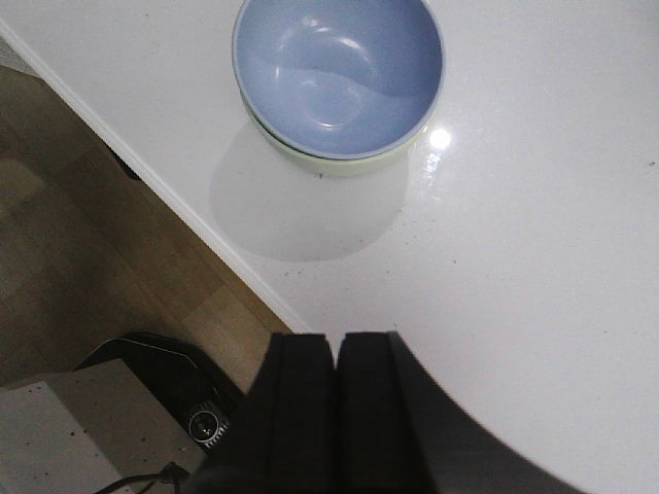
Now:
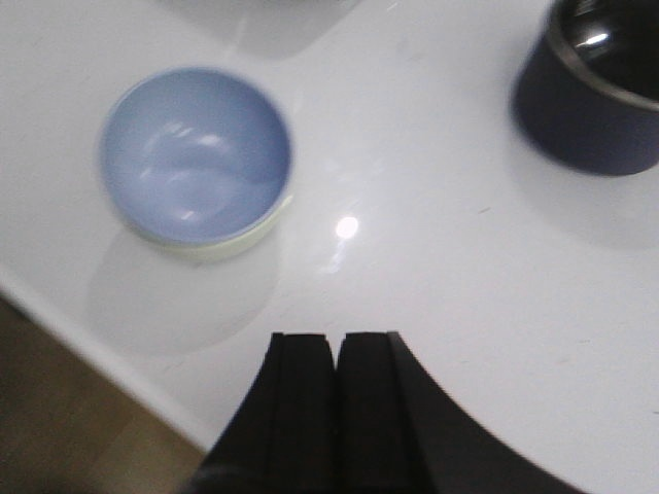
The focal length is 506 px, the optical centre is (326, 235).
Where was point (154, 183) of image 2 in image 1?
[287, 83]
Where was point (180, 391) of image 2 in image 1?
[291, 299]
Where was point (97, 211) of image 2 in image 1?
[226, 103]
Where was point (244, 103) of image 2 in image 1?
[396, 3]
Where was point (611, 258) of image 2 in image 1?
out of view
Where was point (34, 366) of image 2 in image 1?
[143, 219]
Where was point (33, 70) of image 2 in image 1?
out of view
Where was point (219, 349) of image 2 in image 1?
[331, 266]
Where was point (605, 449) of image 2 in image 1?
out of view
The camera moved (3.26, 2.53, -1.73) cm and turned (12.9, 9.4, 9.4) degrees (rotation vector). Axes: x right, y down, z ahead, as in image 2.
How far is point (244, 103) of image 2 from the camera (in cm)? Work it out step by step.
Match in image 1: (396, 3)
Lens distortion: small
With the camera's turn undone = (396, 3) rotated by (-12.9, -9.4, -9.4) degrees = (284, 129)
Parallax in x = 284 - 244 = 40 px
Pixels from centre = 284 - 326 = -42 px
Depth = (focal length * move right - pixels from centre * move ahead) / parallax = (506 * 3.26 - (-42) * (-1.73)) / 40 = (1649.56 - 72.66) / 40 = 1576.9 / 40 = 39.4 cm
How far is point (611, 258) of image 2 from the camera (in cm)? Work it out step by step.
Match in image 1: out of view, so can't triangulate
Estimated depth ≈ 42.9 cm
